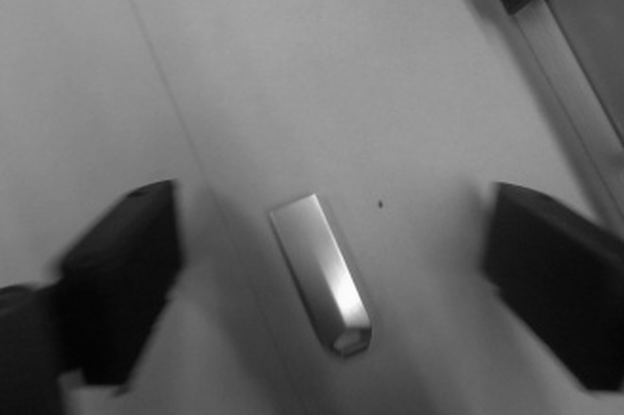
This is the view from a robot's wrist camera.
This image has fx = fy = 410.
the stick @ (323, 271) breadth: 1.3 centimetres
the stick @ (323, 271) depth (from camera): 10.0 centimetres
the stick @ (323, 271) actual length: 3.9 centimetres
